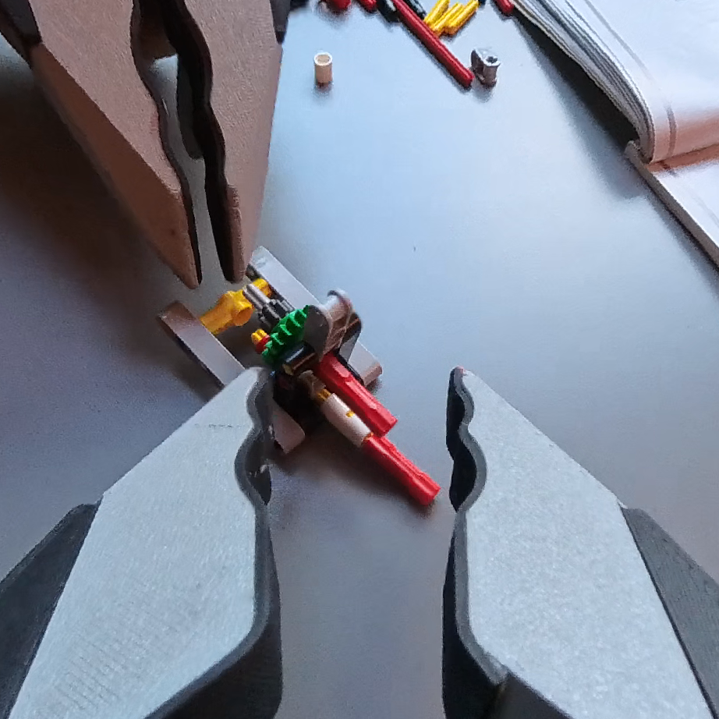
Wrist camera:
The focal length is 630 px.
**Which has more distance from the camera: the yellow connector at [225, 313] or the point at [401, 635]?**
yellow connector at [225, 313]

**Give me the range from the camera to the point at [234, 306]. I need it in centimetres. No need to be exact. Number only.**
19

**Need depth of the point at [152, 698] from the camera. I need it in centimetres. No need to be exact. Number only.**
6

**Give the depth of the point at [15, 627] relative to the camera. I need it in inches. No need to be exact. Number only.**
3

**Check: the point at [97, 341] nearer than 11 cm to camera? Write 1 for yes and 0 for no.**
0

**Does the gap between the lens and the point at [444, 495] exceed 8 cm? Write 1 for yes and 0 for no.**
1

